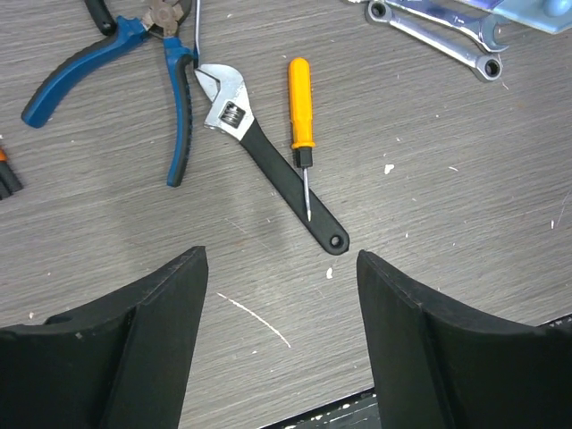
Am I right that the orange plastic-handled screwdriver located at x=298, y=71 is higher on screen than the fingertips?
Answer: yes
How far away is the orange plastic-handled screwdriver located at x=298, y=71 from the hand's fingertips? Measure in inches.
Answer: 7.4 inches
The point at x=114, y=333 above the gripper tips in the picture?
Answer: no
